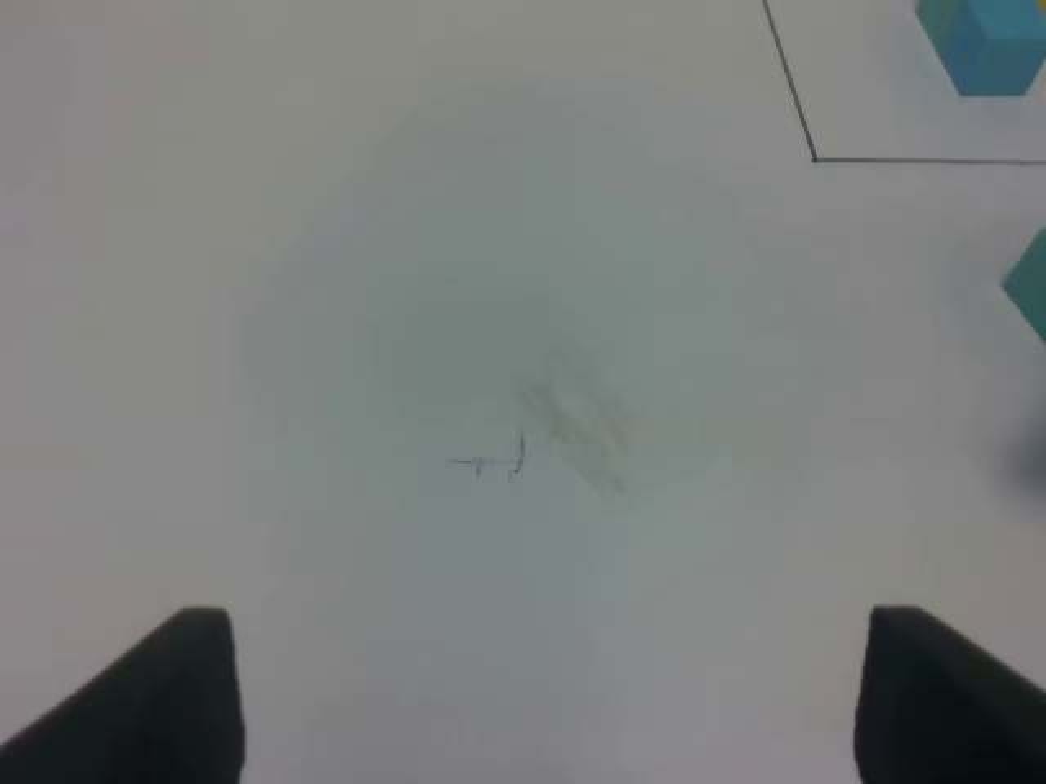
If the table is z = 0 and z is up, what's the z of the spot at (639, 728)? 0.0 centimetres
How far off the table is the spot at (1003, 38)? 3.0 centimetres
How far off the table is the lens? 32.7 centimetres
